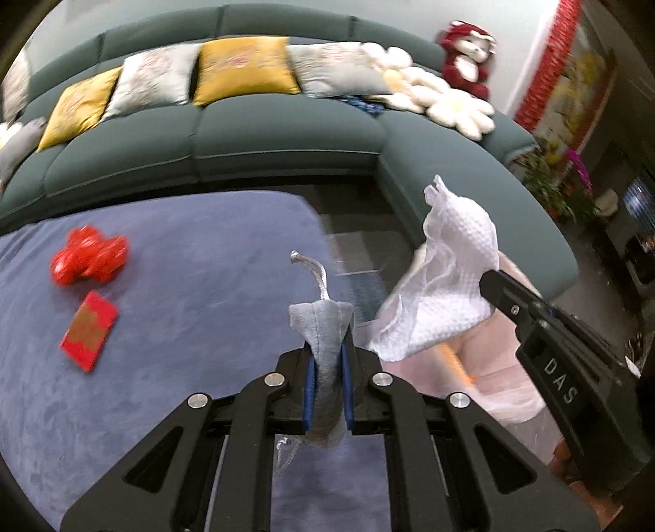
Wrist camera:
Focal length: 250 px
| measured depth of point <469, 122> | 101 centimeters |
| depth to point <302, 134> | 76 centimeters |
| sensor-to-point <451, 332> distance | 12 centimeters |
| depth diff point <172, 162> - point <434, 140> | -18 centimeters |
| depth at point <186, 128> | 66 centimeters |
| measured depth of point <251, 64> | 75 centimeters |
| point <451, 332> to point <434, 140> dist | 96 centimeters |
